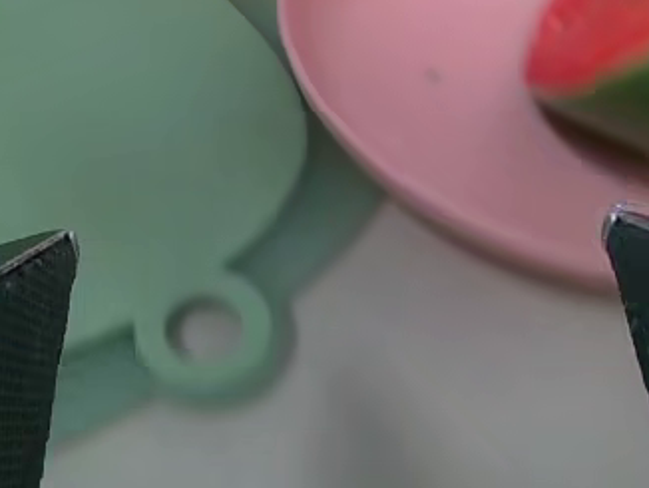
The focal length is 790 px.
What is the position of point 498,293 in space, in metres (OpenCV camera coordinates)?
(0.046, 0.013, 0.214)

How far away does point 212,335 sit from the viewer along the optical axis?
0.646ft

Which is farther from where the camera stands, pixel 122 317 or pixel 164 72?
pixel 164 72

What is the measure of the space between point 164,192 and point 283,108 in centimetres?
4.9

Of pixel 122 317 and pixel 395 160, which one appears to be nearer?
pixel 122 317

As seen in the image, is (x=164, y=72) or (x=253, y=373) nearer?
(x=253, y=373)

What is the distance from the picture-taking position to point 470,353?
0.664ft

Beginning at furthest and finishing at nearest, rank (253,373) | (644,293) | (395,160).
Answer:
(395,160) → (253,373) → (644,293)

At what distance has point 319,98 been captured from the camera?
0.708ft

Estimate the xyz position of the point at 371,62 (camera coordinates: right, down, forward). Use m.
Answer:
(0.015, -0.060, 0.258)

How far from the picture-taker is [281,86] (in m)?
0.251

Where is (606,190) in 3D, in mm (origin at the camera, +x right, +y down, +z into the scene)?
(82, -16, 235)

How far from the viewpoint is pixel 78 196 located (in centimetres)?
21.9

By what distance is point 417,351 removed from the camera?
0.201 meters

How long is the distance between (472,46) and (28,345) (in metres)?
0.220

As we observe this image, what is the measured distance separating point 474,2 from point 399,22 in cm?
3.2

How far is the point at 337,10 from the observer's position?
0.267m

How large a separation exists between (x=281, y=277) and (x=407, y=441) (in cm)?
5.3

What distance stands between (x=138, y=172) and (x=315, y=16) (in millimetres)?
82

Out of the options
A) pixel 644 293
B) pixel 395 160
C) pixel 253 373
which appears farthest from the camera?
pixel 395 160

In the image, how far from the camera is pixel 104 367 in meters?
0.189

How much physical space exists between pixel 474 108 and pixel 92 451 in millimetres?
154

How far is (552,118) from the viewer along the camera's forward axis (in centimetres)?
25.2
